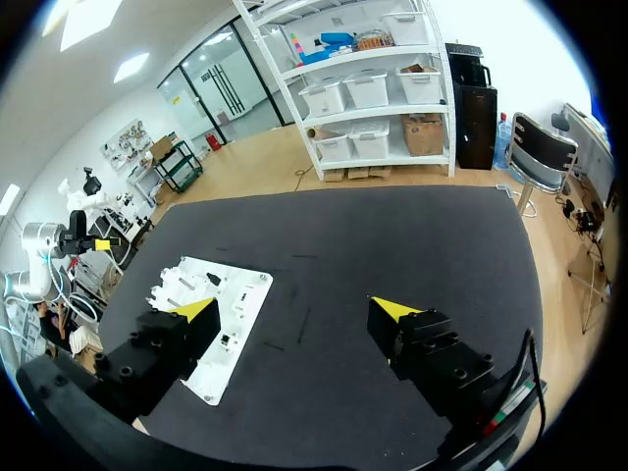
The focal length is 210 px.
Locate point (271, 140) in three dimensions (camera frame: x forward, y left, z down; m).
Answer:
(2.756, 0.443, -1.260)

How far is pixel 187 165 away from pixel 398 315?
379.9 centimetres

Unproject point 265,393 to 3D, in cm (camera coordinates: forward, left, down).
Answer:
(22.0, 5.2, 23.1)

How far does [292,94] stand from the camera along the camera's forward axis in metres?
2.388

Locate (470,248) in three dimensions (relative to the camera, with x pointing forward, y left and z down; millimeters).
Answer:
(244, -261, 31)

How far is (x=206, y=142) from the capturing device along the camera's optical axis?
3.595 meters

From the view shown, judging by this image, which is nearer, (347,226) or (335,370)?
(335,370)

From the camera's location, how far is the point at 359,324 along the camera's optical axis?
0.822 feet

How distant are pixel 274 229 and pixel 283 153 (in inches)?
81.58

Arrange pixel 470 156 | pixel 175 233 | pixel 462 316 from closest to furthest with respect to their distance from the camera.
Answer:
1. pixel 462 316
2. pixel 175 233
3. pixel 470 156

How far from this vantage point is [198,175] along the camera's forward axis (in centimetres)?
305.7

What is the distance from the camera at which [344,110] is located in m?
1.210

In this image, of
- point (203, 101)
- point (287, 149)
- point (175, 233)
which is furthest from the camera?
point (203, 101)

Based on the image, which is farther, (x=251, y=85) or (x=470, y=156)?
(x=251, y=85)

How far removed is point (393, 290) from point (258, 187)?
1.887 m

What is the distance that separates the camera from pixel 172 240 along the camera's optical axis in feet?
1.952

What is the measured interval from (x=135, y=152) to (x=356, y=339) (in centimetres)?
403.6

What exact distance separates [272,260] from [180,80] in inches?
162.46

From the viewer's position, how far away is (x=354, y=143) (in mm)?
1359

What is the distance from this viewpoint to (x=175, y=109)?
3050 millimetres

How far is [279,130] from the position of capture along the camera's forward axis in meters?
2.962

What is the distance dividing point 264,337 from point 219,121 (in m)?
3.876

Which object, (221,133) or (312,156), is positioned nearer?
(312,156)
